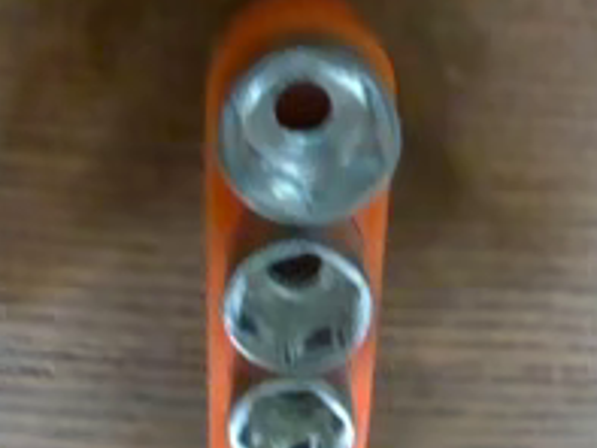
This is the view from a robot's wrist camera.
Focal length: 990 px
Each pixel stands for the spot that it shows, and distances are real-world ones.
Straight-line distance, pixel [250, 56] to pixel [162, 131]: 2.3 centimetres.
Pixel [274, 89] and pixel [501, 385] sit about 5.5 centimetres from each other.
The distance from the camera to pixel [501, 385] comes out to 12.0 centimetres.
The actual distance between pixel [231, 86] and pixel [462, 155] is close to 3.3 centimetres.
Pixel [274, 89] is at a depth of 8.4 centimetres.
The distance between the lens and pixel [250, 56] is 8.7 centimetres.
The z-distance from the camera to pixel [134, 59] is 10.4 centimetres.
